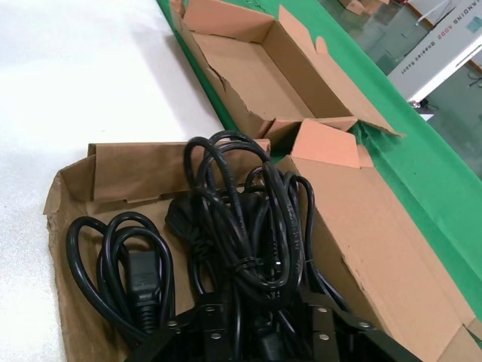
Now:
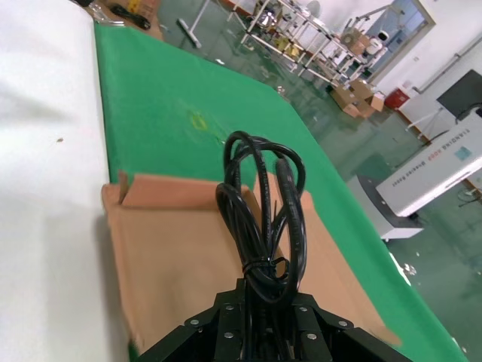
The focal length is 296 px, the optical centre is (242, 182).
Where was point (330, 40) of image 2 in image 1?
out of view
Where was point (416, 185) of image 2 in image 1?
[426, 69]
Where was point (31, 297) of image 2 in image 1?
[143, 72]
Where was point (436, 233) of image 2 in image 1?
[447, 123]
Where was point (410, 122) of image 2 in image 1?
[420, 15]
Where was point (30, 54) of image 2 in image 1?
out of view
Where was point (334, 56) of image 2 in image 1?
out of view
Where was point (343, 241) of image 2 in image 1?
[355, 77]
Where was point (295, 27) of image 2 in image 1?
out of view
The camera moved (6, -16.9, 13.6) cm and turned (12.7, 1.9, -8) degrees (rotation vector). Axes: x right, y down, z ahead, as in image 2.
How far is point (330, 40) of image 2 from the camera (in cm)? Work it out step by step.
Match in image 1: out of view, so can't triangulate
Depth by eye ~ 417.7 cm
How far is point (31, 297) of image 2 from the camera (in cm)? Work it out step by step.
Match in image 1: (143, 72)
Lens distortion: small
With the camera's turn undone = (143, 72) rotated by (-12.7, -1.9, 8) degrees = (149, 129)
Disparity in y = 129 - 297 = -168 px
Pixels from centre = 129 - 182 = -53 px
Depth = (focal length * move down - pixels from centre * move ahead) / disparity = (296 * (-16.9) - (-53) * 13.6) / (-168) = (-5002.4 - (-720.8)) / (-168) = -4281.6 / (-168) = 25.5 cm
